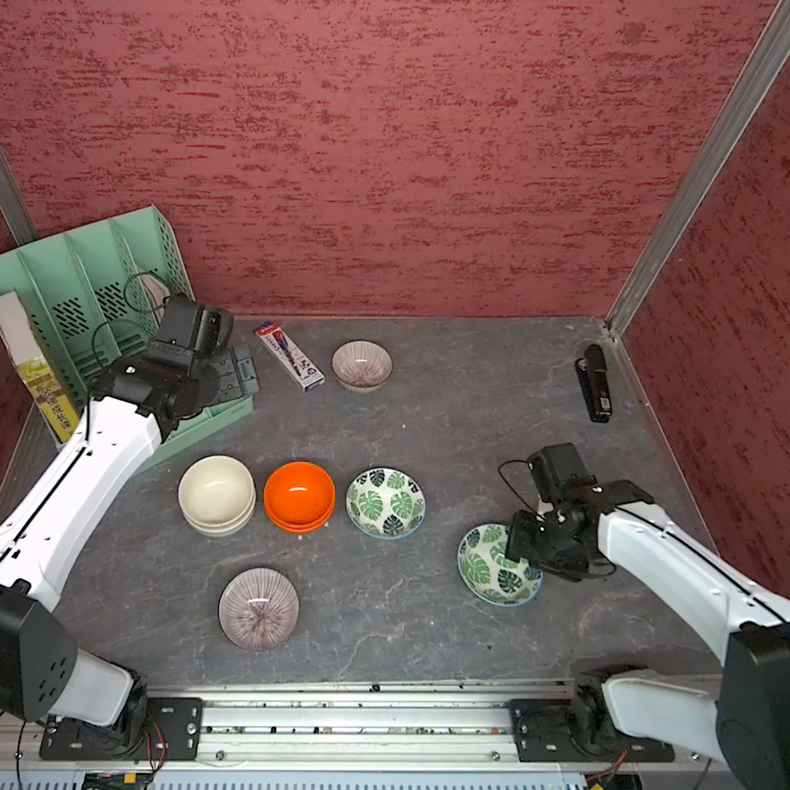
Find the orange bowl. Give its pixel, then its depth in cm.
(298, 498), 92.8 cm
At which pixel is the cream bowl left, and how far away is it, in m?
(218, 492), 0.927 m
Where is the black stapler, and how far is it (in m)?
(591, 371), 1.133 m
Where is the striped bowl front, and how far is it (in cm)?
(258, 608), 84.3 cm
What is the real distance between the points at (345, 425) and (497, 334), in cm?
40.3
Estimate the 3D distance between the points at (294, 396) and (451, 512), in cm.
35.7
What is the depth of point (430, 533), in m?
0.94
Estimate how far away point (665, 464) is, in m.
1.06
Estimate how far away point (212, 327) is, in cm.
62.6
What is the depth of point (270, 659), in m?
0.81
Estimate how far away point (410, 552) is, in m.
0.92
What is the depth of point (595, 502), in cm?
62.1
